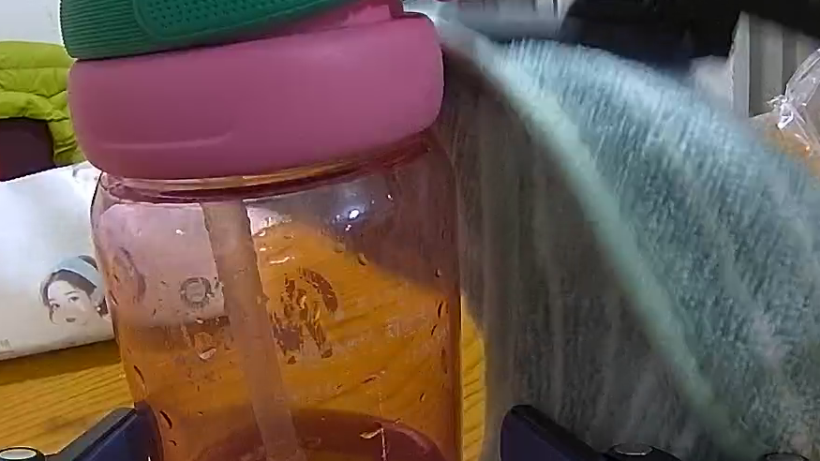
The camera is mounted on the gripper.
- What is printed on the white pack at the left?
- A woman's face
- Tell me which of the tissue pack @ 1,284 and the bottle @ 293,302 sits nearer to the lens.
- The bottle.
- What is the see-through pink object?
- It is a drinking bottle with a straw inside.
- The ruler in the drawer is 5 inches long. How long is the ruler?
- The ruler is 5 inches long.
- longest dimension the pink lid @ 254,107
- 0.055 meters.
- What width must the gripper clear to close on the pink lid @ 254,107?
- 0.018 meters.
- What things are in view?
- A bottle, a fuzzy grey-green cloth, a white pack, a bright green puffy item, clear plastic and gripper fingers on a wooden surface.
